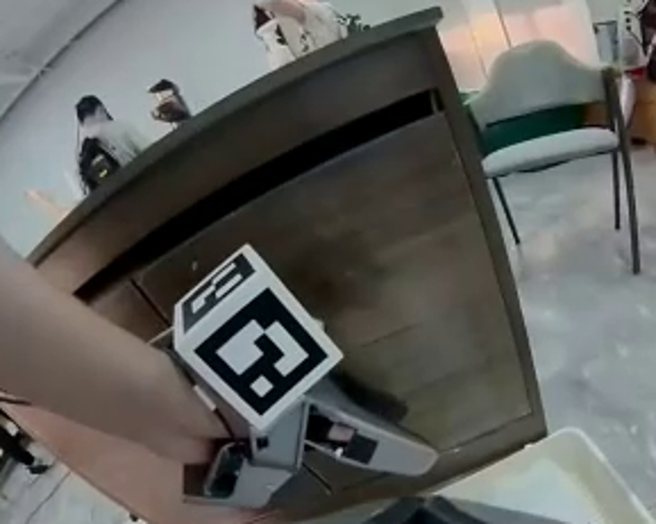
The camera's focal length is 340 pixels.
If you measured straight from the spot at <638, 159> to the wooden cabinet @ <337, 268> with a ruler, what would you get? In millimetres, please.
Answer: 2261 millimetres.
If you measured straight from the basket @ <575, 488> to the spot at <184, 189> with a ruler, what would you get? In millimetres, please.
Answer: 725 millimetres.
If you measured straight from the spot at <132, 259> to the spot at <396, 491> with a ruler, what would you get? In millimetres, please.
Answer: 562 millimetres.
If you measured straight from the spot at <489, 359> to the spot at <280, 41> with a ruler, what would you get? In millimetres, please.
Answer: 679 millimetres.
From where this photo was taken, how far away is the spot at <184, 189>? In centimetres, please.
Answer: 34.7 centimetres.
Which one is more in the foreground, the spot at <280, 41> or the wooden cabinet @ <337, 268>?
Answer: The wooden cabinet @ <337, 268>.
